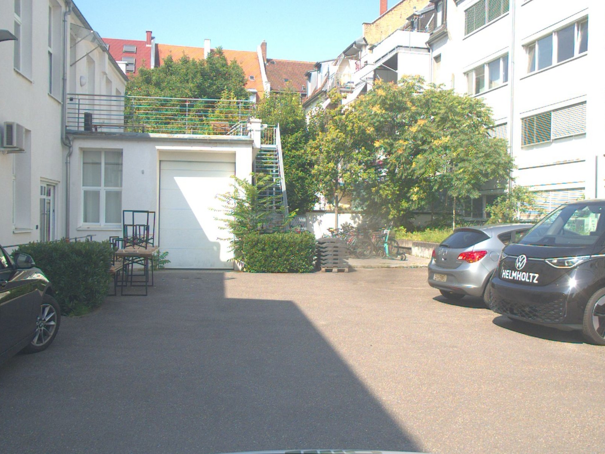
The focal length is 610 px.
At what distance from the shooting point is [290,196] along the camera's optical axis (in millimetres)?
30239

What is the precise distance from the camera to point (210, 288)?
522 inches

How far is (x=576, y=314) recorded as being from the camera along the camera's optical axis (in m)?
7.84

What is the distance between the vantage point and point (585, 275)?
7855 mm

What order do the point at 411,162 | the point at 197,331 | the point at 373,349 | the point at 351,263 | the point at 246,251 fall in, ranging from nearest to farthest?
1. the point at 373,349
2. the point at 197,331
3. the point at 246,251
4. the point at 351,263
5. the point at 411,162

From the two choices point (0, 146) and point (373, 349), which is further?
point (0, 146)

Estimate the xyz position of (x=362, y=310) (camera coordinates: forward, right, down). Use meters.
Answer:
(10.42, 1.02, 1.35)

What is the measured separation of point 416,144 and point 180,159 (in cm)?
1109

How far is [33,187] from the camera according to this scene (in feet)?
51.3

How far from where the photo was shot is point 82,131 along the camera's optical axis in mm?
18848

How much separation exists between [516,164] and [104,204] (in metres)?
17.8

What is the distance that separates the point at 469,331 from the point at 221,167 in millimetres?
12819

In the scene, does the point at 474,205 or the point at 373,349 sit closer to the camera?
the point at 373,349

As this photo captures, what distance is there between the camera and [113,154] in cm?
1948

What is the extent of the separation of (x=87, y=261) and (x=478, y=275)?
6504 mm

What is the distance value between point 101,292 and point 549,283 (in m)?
6.68

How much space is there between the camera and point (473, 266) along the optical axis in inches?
421

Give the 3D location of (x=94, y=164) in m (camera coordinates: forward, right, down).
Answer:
(19.46, -6.65, -1.92)

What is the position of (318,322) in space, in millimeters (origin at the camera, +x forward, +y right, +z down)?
(9029, 238, 1347)

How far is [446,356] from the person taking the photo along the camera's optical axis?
22.9 feet

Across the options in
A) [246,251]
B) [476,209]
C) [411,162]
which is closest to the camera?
[246,251]

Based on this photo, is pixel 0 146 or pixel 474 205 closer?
pixel 0 146

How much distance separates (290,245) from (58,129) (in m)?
7.57
